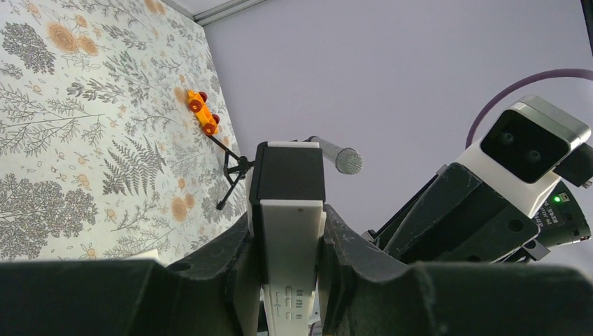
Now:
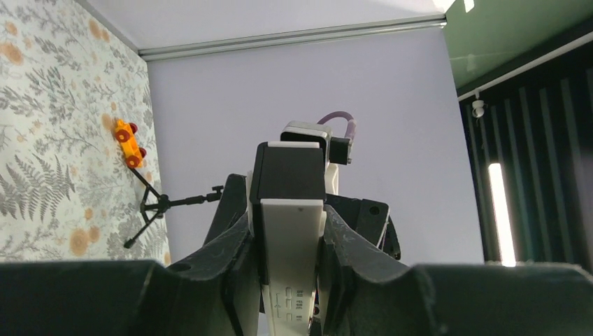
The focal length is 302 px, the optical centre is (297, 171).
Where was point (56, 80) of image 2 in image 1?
[129, 63]
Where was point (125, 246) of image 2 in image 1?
[217, 208]
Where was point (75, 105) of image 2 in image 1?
[149, 84]
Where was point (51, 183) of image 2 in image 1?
[145, 161]
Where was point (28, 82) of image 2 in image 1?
[106, 71]
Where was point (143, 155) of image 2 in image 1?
[216, 121]
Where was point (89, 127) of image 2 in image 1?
[165, 103]
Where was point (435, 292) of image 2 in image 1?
on the gripper
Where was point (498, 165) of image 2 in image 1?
out of view
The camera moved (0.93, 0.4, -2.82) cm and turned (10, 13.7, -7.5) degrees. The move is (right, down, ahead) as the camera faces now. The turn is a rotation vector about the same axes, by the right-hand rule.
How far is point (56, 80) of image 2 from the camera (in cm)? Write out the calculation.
In image 1: (129, 63)
Lens distortion: small
With the camera's turn undone = (129, 63) rotated by (-10, -13.7, 7.5) degrees = (47, 78)
Parallax in x = 47 − 56 = -9 px, too small to triangulate
Estimated depth ≈ 50.8 cm
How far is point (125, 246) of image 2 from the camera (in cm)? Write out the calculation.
In image 1: (217, 208)
Lens distortion: small
With the camera's turn undone = (217, 208) rotated by (-10, -13.7, 7.5) degrees = (119, 253)
Parallax in y = 253 − 246 = 7 px, too small to triangulate
Estimated depth ≈ 64.2 cm
